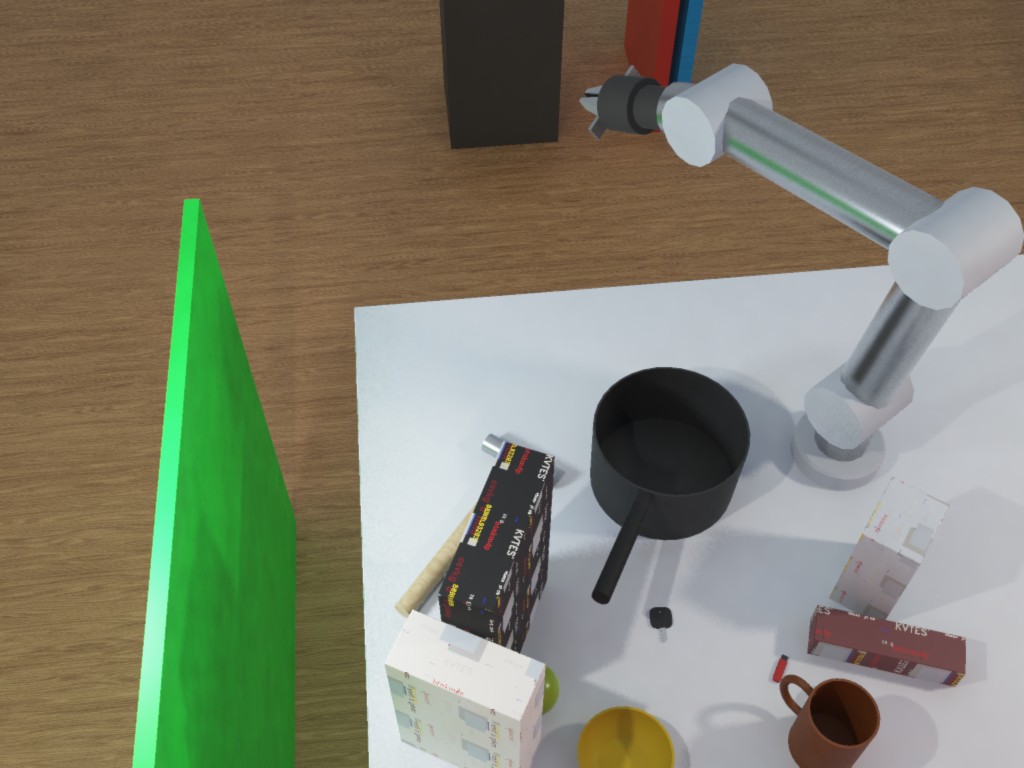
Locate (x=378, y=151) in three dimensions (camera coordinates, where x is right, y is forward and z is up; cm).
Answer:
(-33.6, 284.9, 58.4)

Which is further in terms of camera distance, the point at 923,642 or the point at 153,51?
the point at 153,51

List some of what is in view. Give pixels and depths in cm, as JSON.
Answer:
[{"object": "plug", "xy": [780, 669], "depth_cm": 136.7}, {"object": "box", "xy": [465, 696], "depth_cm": 111.3}]

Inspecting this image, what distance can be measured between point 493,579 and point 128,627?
1.210 meters

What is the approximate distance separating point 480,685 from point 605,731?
261 mm

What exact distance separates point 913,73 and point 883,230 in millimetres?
2054

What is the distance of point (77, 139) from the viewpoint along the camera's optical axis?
2.871 meters

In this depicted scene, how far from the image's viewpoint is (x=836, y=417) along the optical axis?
1427mm

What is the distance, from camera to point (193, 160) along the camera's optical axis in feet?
9.274

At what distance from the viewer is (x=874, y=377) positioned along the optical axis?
1.355m

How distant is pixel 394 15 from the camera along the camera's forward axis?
10.437 ft

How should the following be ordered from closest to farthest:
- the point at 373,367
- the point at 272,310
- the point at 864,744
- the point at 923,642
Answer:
the point at 864,744, the point at 923,642, the point at 373,367, the point at 272,310

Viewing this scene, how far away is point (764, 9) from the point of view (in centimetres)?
320.4

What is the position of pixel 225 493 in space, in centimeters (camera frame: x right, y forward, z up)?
(-38.6, 152.8, -14.8)

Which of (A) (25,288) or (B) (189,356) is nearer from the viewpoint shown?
(B) (189,356)

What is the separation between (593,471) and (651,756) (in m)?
0.367

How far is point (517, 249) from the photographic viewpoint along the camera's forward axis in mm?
2651

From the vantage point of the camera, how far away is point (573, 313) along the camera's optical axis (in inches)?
67.18
